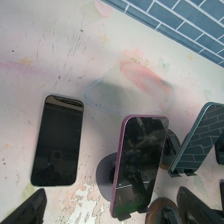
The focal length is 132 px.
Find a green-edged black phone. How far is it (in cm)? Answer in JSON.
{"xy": [57, 140], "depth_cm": 23.9}
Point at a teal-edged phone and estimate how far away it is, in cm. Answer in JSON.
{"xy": [203, 138], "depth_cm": 24.6}
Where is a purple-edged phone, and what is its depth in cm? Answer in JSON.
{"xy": [139, 159], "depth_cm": 18.1}
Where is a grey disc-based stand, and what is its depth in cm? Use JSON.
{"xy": [103, 179], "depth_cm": 25.6}
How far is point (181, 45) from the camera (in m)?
0.474
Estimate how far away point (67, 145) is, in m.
0.243
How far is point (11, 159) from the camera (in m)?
0.212
